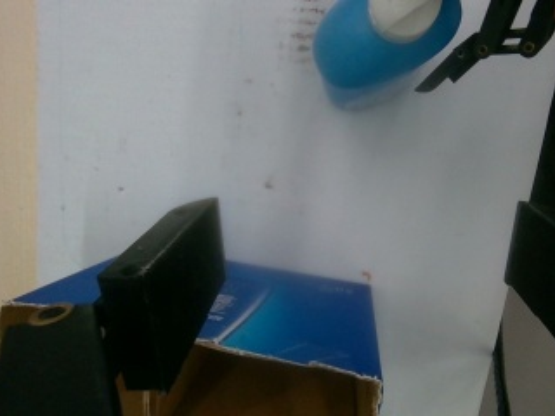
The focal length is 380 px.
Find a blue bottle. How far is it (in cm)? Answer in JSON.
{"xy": [380, 37], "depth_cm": 18.5}
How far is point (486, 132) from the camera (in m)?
0.360
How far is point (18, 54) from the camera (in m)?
0.386
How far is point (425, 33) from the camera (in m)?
0.183
